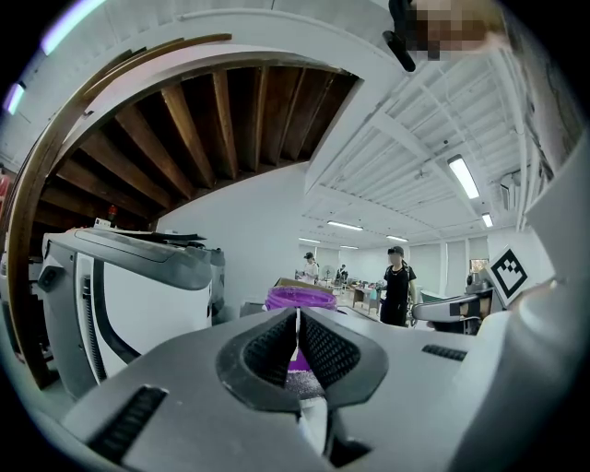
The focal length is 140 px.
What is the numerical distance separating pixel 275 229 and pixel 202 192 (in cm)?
97.3

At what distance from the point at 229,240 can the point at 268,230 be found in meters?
0.464

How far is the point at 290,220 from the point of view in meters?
1.728

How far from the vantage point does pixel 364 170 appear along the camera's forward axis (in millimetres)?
2004

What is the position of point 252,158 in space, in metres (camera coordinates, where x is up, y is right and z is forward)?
(0.879, -0.467, 1.352)

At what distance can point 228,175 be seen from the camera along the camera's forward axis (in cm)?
144.0

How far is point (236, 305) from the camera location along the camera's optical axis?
4.657 feet

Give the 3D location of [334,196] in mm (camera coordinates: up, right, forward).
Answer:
(893, 827, 2823)

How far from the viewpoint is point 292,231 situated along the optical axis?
5.650 ft

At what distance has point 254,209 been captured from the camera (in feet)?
5.213

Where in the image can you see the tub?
[300,297]

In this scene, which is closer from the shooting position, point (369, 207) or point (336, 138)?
point (336, 138)

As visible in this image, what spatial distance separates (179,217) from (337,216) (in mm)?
3789

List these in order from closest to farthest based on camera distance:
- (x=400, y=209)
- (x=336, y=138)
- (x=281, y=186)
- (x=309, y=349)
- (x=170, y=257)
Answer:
(x=309, y=349) < (x=170, y=257) < (x=336, y=138) < (x=281, y=186) < (x=400, y=209)

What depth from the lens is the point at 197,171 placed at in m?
1.102

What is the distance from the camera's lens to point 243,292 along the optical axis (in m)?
1.457

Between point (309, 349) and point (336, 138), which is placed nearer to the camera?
point (309, 349)

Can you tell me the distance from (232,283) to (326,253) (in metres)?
4.696
